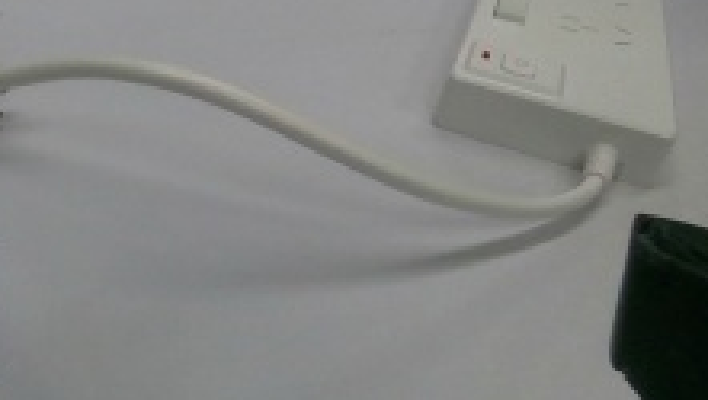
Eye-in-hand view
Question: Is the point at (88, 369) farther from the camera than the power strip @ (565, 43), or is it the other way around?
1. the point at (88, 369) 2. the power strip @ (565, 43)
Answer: 2.

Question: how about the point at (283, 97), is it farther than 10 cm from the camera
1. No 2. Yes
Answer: 2.

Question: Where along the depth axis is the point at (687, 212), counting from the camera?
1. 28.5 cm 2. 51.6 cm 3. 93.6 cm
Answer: 1.

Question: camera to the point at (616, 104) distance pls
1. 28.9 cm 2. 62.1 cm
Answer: 1.

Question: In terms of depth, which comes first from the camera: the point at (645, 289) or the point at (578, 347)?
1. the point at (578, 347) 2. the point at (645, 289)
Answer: 2.

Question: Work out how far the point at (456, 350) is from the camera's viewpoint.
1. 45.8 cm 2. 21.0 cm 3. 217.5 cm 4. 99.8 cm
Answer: 2.

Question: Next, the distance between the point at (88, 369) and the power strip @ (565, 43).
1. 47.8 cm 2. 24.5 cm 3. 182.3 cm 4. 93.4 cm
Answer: 2.

